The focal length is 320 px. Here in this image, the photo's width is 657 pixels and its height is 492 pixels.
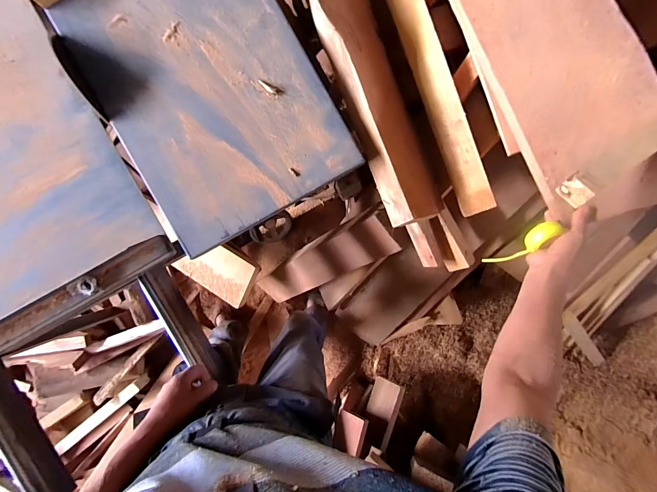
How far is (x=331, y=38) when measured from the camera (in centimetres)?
63.1

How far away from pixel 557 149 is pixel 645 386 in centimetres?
128.6

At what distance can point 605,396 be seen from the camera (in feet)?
4.102

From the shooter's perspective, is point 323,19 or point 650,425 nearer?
point 323,19

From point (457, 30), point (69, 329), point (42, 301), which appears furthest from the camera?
point (69, 329)

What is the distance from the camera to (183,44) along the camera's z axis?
2.026 feet

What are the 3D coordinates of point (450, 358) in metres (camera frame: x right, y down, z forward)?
(0.510, 0.468, 1.320)

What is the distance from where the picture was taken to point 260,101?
24.48 inches

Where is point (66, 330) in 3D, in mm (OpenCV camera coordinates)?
(-922, 299, 1114)

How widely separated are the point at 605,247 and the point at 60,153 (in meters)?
1.432

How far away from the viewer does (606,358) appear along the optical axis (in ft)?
4.241

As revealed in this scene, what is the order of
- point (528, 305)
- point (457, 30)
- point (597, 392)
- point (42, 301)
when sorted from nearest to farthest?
point (528, 305) → point (42, 301) → point (457, 30) → point (597, 392)

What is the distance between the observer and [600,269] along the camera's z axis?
101.9 centimetres

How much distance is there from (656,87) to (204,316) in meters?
1.459

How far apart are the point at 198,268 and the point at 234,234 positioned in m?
0.584

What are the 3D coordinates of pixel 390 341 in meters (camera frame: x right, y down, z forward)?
(0.256, 0.395, 1.302)

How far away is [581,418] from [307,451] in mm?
1464

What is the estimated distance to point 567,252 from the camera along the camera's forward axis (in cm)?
54.9

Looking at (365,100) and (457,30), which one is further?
(457,30)

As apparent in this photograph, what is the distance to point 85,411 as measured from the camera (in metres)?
1.264

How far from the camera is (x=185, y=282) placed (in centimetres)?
131.0

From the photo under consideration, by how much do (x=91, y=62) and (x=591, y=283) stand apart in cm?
146.0

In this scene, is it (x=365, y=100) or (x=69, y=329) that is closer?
(x=365, y=100)
